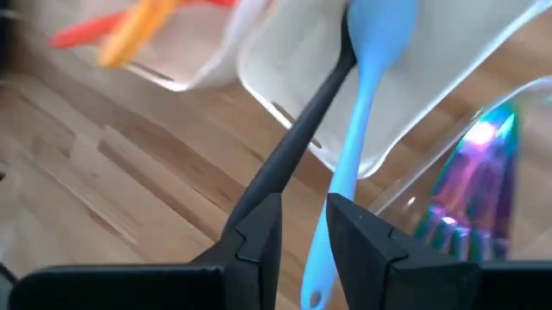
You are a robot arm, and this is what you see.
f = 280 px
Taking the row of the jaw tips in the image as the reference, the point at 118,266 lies below it.
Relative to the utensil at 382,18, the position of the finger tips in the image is lower.
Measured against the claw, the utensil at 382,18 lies right.
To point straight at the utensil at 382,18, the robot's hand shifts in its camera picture up.
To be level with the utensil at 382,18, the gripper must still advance 13.8 cm.
